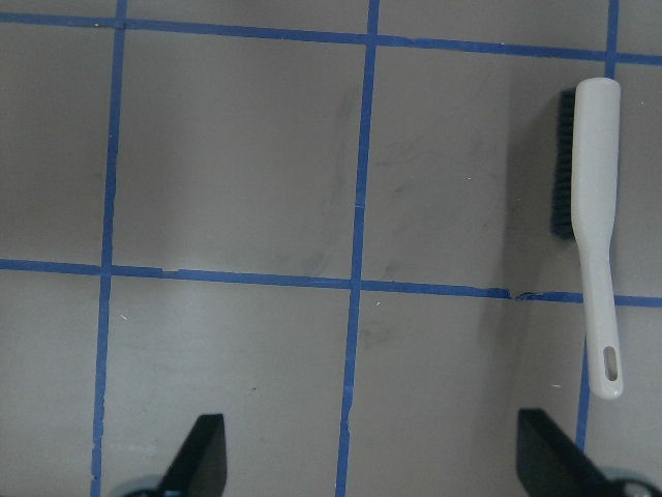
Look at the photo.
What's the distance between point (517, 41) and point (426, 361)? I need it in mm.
~328 mm
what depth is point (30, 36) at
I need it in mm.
~459 mm
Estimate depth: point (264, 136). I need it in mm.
~467 mm
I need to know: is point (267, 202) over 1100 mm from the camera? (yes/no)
no
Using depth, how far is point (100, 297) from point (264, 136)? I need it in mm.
~226 mm
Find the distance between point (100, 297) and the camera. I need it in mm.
~469 mm
